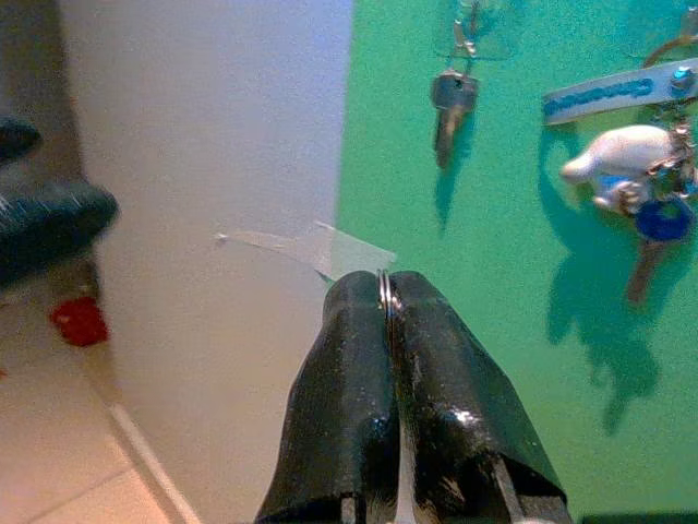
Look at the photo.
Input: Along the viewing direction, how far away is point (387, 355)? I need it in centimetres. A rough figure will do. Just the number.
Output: 7
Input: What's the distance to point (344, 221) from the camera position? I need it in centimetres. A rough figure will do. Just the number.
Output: 34
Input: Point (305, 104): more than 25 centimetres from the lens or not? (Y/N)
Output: Y
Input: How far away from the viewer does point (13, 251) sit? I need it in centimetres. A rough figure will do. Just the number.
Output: 11
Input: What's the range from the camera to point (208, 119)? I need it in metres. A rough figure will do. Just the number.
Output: 0.45
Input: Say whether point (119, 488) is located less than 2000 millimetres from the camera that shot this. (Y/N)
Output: Y
